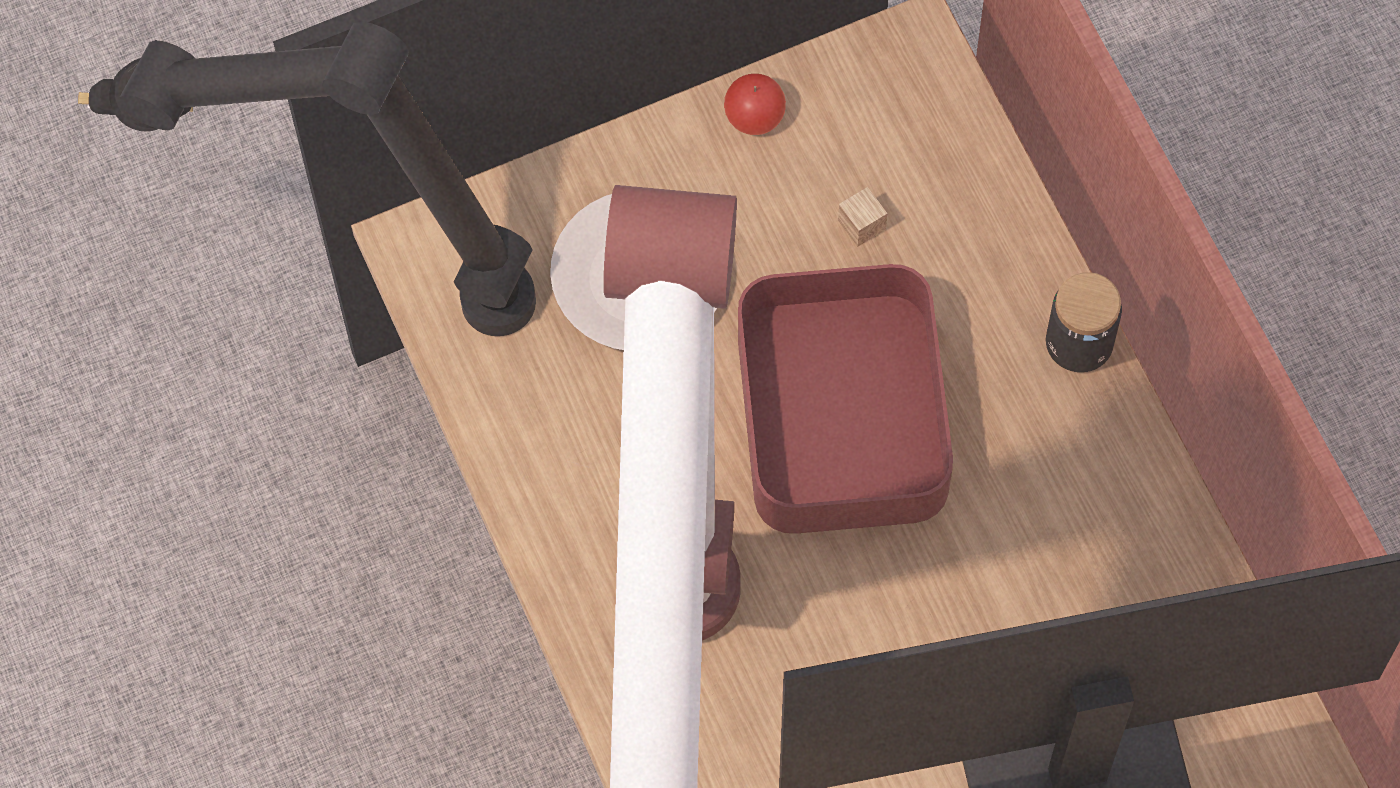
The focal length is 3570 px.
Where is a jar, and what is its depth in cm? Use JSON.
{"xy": [1084, 322], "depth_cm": 369.7}
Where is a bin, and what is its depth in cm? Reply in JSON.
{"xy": [844, 398], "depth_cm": 378.4}
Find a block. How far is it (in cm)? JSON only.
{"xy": [862, 216], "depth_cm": 382.3}
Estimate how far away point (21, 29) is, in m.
4.722
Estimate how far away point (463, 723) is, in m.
4.353
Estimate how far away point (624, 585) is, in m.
2.952
